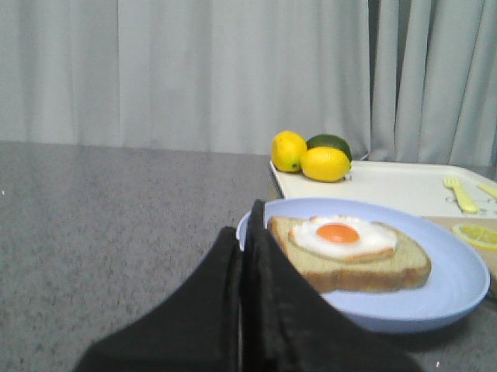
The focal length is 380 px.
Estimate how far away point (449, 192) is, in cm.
64.2
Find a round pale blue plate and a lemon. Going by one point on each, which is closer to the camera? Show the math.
Round pale blue plate: pixel (458, 283), depth ≈ 34.5 cm
Lemon: pixel (289, 149), depth ≈ 65.1 cm
Depths: 34.5 < 65.1
Closer to the camera: round pale blue plate
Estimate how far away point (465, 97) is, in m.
0.806
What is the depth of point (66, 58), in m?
0.722
